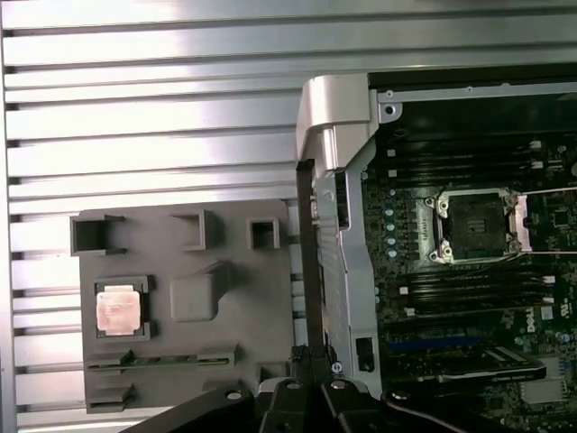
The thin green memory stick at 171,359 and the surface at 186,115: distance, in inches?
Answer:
10.0 inches
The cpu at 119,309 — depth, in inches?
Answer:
13.9 inches
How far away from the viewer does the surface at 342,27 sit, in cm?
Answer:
39.0 centimetres
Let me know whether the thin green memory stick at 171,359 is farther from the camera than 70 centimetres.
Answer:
no
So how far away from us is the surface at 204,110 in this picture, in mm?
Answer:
383 millimetres
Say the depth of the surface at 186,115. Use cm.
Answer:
38.3 centimetres
